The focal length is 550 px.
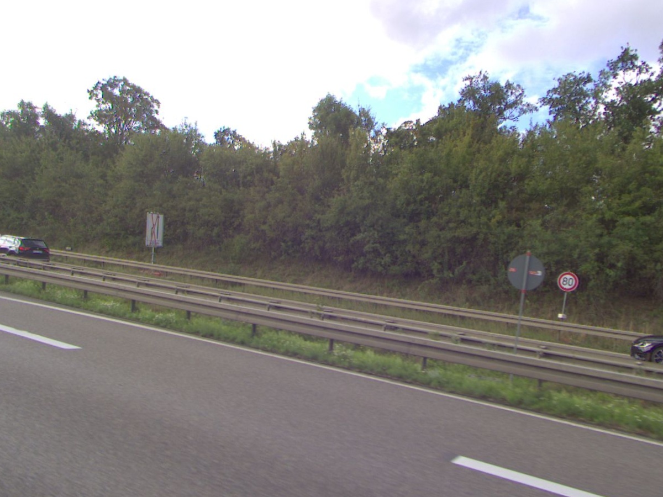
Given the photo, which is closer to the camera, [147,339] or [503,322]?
[147,339]

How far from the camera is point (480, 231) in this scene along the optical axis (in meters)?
26.6

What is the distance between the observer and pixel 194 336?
454 inches

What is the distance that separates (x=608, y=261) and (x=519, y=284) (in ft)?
47.3

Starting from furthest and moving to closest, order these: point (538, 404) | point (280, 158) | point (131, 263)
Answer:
point (280, 158) → point (131, 263) → point (538, 404)

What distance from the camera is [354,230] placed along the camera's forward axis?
29.9 m

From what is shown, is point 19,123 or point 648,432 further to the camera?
point 19,123

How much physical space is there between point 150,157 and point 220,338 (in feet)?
107

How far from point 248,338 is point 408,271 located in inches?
706

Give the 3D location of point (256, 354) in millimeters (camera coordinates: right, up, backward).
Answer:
(-1427, -1928, -10199)

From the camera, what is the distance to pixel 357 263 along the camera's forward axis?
2905cm

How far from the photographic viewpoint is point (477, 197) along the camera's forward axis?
28084mm

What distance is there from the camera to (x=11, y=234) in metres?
45.9

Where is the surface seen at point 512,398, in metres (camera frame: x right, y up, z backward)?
(2.86, -2.29, -8.51)

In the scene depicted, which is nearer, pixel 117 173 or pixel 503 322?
pixel 503 322

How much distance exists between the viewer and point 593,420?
26.1 ft

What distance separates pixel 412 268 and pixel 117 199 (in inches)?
974

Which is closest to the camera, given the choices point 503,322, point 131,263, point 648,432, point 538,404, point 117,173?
point 648,432

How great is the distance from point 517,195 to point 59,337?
80.4 ft

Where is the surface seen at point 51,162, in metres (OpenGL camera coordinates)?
(-23.42, 6.91, -45.77)

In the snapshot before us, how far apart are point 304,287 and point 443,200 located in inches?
363

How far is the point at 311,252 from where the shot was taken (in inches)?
1252

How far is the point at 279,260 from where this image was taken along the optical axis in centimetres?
3246
